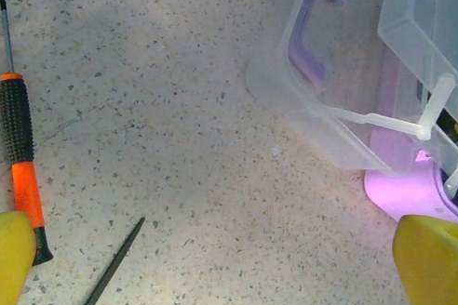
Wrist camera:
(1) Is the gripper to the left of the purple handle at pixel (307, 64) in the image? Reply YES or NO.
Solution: YES
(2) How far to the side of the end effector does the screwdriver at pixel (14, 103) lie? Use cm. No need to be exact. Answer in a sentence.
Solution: The lateral offset of the screwdriver at pixel (14, 103) from the gripper fingertips is 10 centimetres left.
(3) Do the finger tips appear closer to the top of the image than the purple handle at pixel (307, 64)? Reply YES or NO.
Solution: NO.
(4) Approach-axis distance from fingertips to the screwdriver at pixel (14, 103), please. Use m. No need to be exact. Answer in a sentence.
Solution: Ignoring sideways offset, the screwdriver at pixel (14, 103) is ahead of the fingertips along the gripper's axis by 0.09 metres.
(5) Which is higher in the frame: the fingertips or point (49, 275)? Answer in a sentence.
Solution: The fingertips are higher in the frame.
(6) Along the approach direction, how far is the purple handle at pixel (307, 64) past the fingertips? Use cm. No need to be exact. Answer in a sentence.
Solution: In the pointing direction, the distance still to close between the jaws and the purple handle at pixel (307, 64) is 24 centimetres.
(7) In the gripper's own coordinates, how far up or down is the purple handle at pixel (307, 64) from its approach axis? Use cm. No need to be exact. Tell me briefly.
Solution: It's 5 centimetres down.
